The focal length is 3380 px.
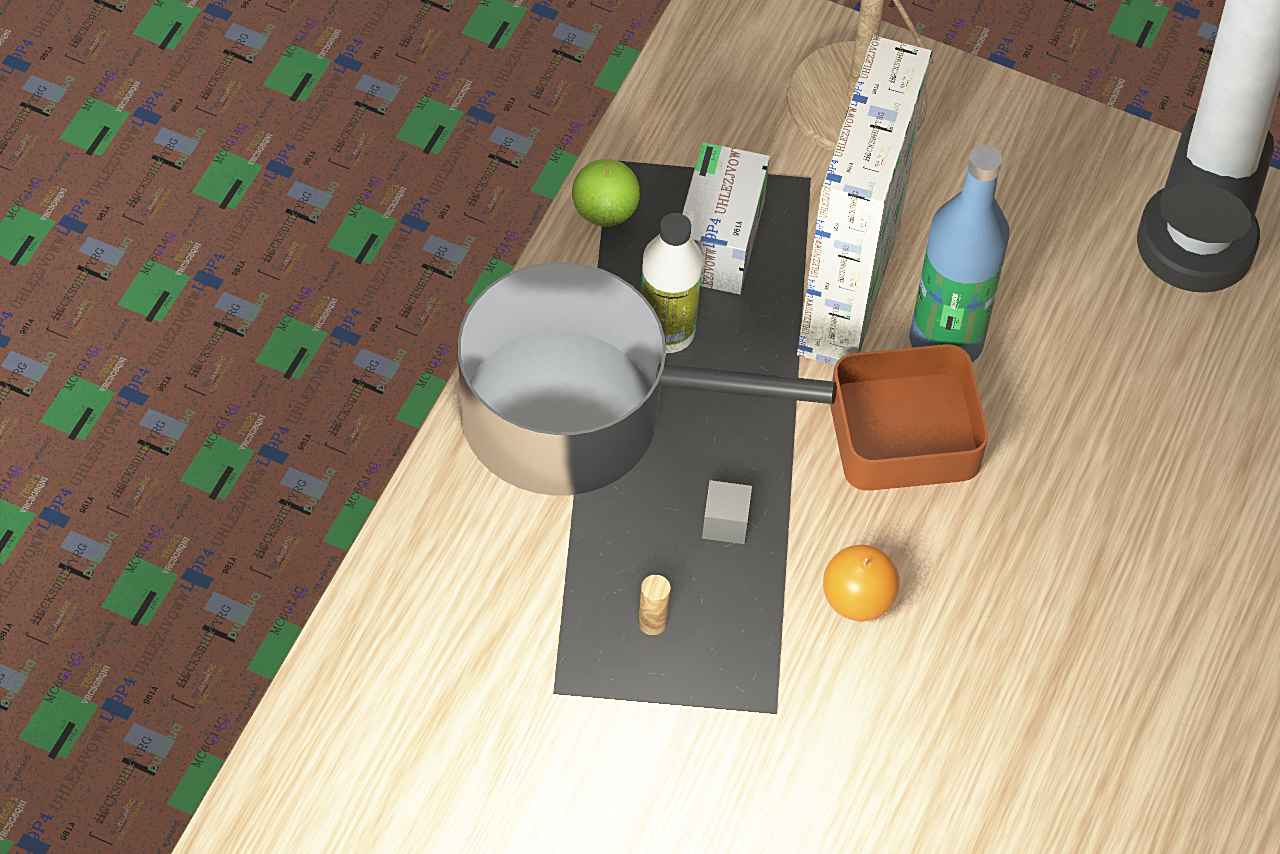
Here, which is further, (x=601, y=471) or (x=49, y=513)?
(x=49, y=513)

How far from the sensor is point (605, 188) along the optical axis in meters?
3.409

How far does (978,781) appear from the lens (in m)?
3.140

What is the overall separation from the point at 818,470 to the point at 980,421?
16.5cm

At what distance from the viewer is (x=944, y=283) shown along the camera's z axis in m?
3.271

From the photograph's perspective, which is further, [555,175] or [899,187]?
[555,175]

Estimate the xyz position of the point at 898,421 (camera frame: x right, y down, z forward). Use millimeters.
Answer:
(256, -5, 3346)

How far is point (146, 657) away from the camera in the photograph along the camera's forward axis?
390.4 centimetres

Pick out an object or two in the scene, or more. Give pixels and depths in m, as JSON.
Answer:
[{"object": "cylinder", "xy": [654, 604], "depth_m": 3.155}]

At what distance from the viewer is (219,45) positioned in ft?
14.405

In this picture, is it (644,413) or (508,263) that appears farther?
(508,263)

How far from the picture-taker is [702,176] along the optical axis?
340.2 centimetres

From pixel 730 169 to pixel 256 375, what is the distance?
92.6 cm

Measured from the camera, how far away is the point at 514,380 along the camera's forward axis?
334.8cm

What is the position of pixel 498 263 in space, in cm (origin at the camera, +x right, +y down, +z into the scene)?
(-17.7, -20.5, 422.5)

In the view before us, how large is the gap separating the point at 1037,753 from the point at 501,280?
0.686 meters

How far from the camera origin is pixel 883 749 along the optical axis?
3153 millimetres

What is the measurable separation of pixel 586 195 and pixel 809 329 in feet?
0.890
